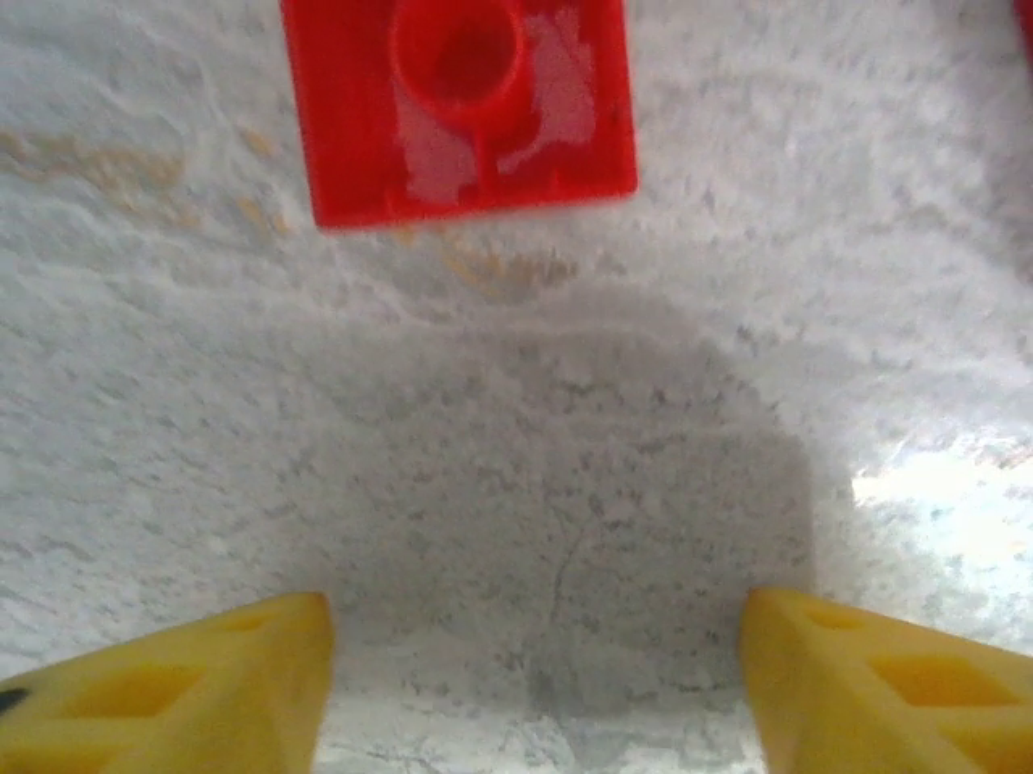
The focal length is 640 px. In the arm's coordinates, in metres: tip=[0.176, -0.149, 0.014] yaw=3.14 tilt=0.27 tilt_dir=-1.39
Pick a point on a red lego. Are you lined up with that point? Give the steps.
Red lego: at (414, 129)
Spot straight below the gripper: (534, 613)
Offset right in the picture ~ -0.015 m
Offset up in the picture ~ 0.069 m
Picture right, in the arm's axes = (cos(yaw), sin(yaw)) = (cos(3.14), sin(3.14)) = (-1.000, 0.002)
Picture up, in the arm's axes = (-sin(yaw), cos(yaw)) = (-0.002, -1.000)
Move = offset right * picture right + offset up * picture up = -0.015 * (-1.000, 0.002) + 0.069 * (-0.002, -1.000) = (0.015, -0.069) m
New position = tip + move = (0.176, -0.149) + (0.015, -0.069) = (0.191, -0.218) m
Distance to move = sqrt(0.015**2 + (-0.069)**2) = 0.071 m
Lined up (within 0.02 m)? 0.071 >= 0.02, so no
